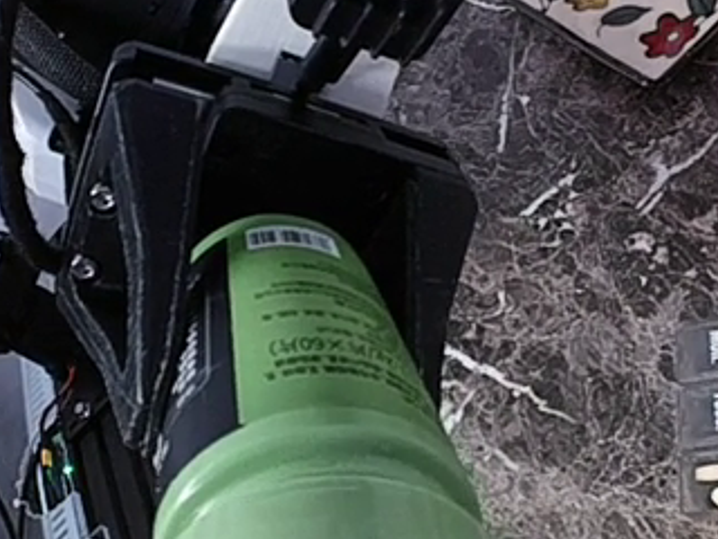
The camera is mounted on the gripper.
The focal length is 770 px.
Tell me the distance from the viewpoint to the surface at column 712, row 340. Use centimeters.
Close to 30.5 cm.
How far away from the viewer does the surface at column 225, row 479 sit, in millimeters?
Roughly 90 mm from the viewpoint.
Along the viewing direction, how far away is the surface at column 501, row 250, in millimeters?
Approximately 431 mm.
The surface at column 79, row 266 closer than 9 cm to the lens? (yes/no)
No
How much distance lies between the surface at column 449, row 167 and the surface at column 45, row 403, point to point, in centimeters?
Around 56.4 cm, point to point.
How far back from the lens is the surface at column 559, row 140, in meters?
Around 0.444 m.
